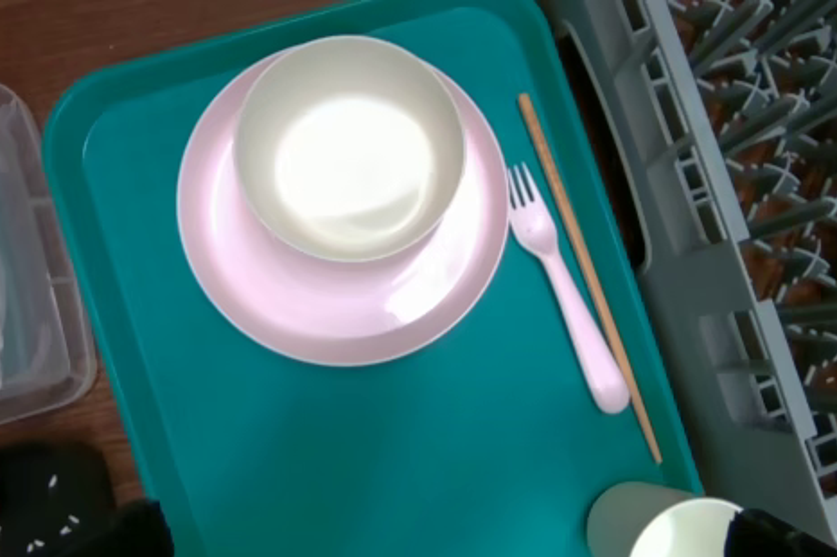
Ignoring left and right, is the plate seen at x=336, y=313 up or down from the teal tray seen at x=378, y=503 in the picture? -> up
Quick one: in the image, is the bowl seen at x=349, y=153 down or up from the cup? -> up
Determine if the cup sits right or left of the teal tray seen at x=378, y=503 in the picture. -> right
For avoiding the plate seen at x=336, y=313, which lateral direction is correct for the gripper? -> right
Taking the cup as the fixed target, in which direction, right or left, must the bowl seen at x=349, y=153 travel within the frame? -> right
